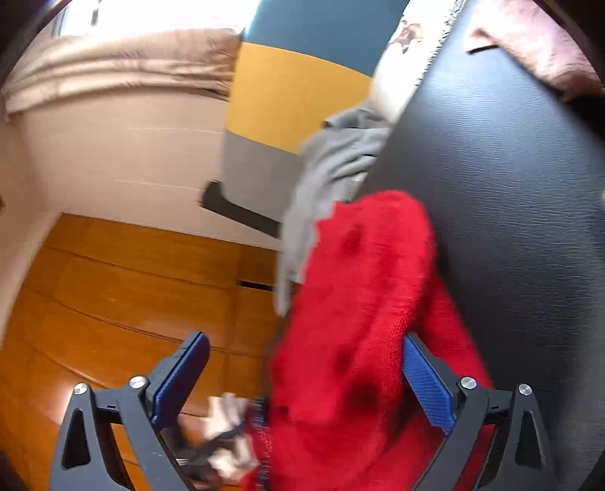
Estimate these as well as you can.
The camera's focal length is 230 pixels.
Prompt: Need to know the nearer one: point <168, 215> or point <233, 405>.
Response: point <233, 405>

Prompt: Need to know the nearer one: point <151, 178> or point <303, 87>.
Response: point <303, 87>

Prompt: How far is point <233, 405> located from point <159, 206> (feet)?
Response: roughly 4.3 feet

Prompt: How much distance lies between point <303, 87> and point <168, 215>, point to point (feet)?
Response: roughly 4.0 feet

Prompt: Please tell me the depth of point <159, 206> as seen from the camera. Answer in feet.
Response: roughly 4.3 feet

Prompt: Tell me how far into the scene point <173, 287> sits, measured from the camera. Answer in feet.
Response: roughly 4.2 feet

Prompt: Tell me how far it is between point <151, 178> and point <173, 287>. Answer in feet.
Response: roughly 2.3 feet

